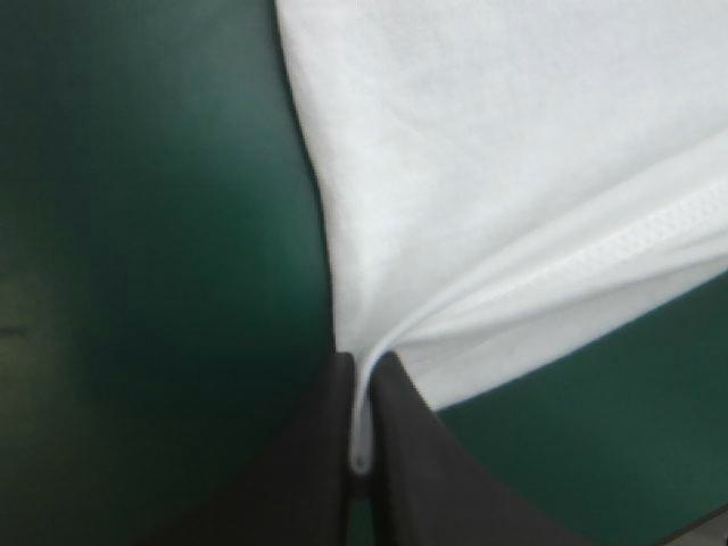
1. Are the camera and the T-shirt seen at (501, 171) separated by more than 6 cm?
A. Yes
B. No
A
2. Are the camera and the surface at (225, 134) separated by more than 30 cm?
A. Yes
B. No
B
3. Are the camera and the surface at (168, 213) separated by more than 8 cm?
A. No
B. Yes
B
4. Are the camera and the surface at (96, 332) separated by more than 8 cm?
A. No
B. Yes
B
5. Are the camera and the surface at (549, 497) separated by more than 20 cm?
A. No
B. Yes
A
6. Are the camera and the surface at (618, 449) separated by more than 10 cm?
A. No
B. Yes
B
